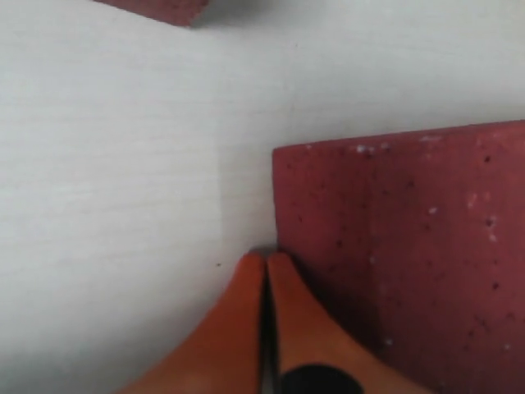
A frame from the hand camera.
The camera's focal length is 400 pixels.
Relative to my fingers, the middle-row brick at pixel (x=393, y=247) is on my right.
